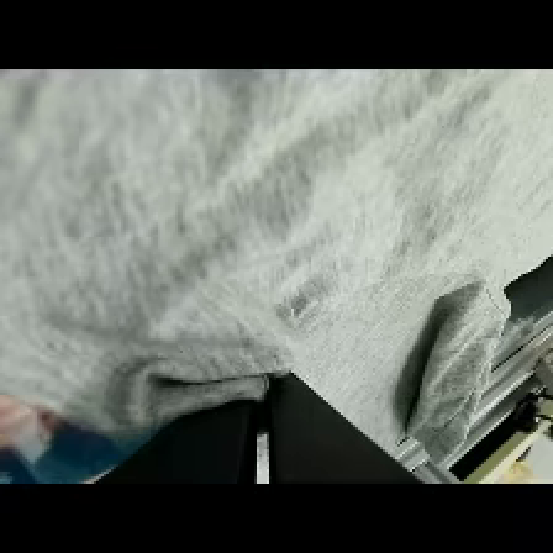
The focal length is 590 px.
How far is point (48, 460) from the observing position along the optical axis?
0.110 meters

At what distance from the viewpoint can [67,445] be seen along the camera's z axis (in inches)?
4.37

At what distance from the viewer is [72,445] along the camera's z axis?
11.2 cm
